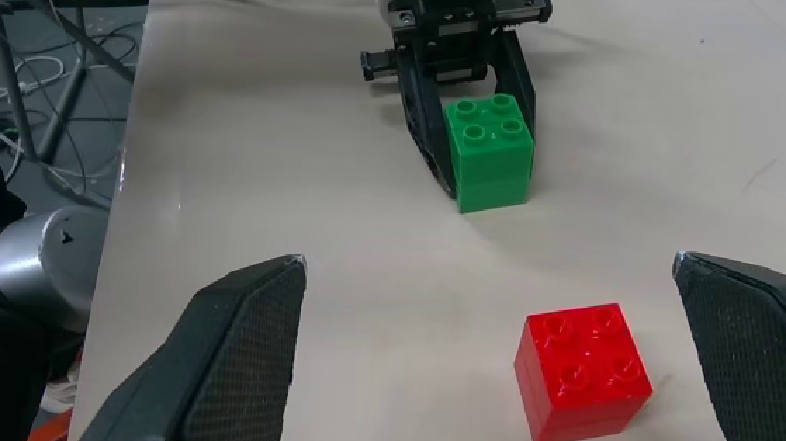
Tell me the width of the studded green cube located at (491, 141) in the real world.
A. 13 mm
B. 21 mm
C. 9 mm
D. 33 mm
D
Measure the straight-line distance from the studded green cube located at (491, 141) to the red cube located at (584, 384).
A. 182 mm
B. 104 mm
B
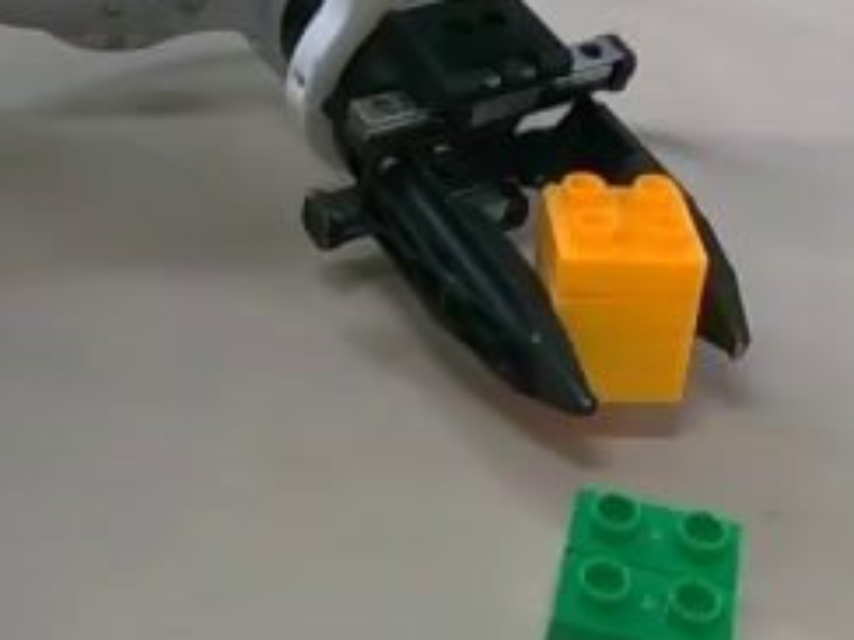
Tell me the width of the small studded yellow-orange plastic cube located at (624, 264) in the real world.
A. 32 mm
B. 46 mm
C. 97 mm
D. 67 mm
A
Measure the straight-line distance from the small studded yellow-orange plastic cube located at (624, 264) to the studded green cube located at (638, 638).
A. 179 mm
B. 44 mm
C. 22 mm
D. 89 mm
D
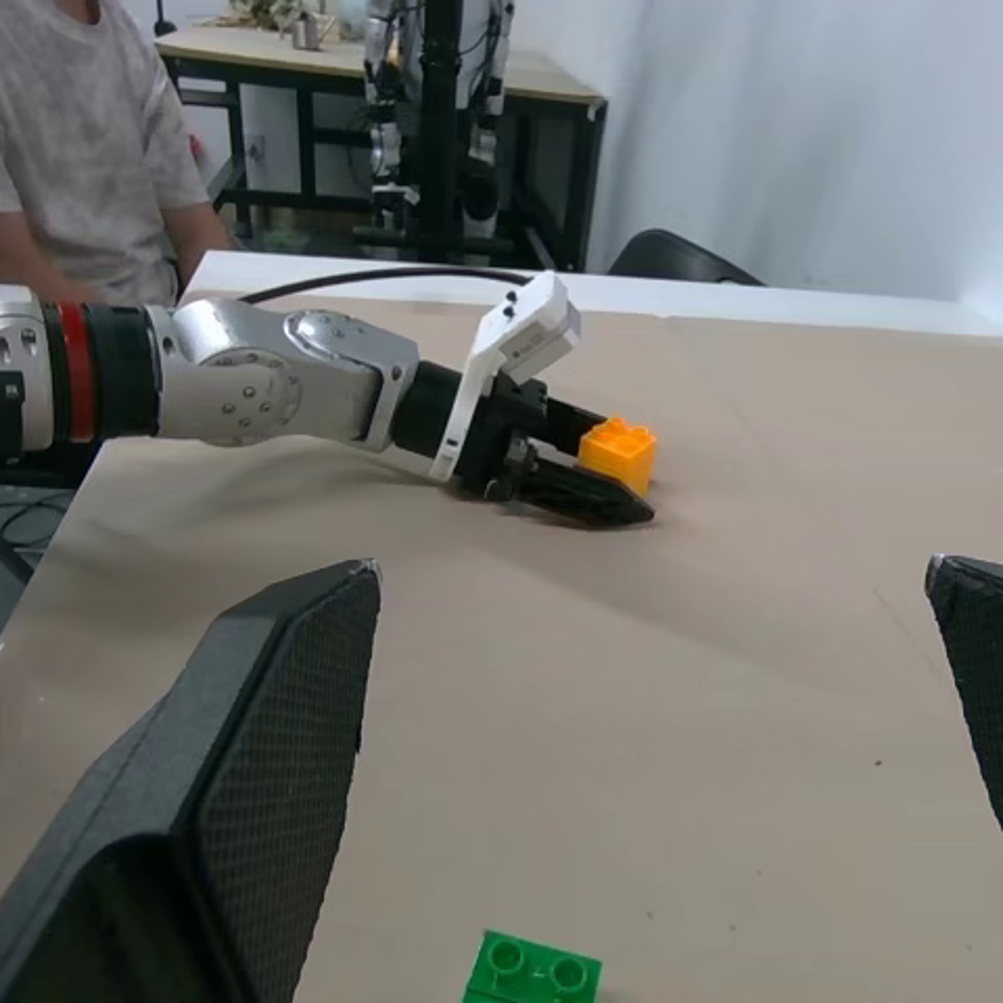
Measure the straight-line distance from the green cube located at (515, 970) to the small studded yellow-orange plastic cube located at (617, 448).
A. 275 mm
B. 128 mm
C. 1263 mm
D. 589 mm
A
